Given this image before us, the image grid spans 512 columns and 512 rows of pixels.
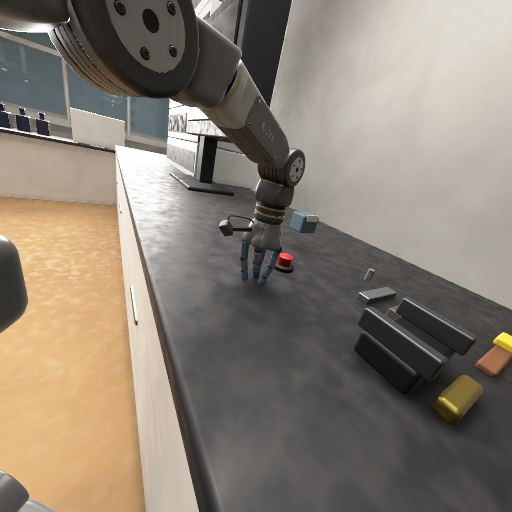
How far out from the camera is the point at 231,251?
2.082 feet

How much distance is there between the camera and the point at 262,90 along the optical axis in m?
1.071

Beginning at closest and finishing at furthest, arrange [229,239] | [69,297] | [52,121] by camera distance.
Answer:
[229,239] < [69,297] < [52,121]

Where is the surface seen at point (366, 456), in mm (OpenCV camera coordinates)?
(114, 206, 230)

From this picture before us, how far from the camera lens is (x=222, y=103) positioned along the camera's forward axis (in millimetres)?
240

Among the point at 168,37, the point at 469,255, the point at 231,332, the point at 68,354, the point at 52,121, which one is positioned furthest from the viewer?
the point at 52,121

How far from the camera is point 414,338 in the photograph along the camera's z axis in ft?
0.984

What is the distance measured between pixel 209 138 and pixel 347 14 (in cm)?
134.5

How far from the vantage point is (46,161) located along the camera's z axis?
292.6 cm

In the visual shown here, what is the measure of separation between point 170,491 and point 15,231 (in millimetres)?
2931

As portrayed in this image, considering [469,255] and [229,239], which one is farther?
[469,255]

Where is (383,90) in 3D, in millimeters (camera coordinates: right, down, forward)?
(788, -1023, 1385)

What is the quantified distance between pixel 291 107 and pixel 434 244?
1.712m

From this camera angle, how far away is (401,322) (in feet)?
1.307

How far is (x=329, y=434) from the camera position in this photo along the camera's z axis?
0.242 metres

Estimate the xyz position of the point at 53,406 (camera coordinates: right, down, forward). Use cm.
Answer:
(-86.9, 64.6, 96.1)

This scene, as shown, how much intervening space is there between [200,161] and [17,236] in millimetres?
2030

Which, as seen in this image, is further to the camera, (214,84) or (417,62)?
(417,62)

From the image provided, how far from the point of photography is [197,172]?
1.550 m

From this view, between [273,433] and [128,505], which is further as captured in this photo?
[128,505]

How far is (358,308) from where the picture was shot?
1.641ft

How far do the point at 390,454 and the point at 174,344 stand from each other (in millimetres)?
277

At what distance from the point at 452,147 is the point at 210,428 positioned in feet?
5.024
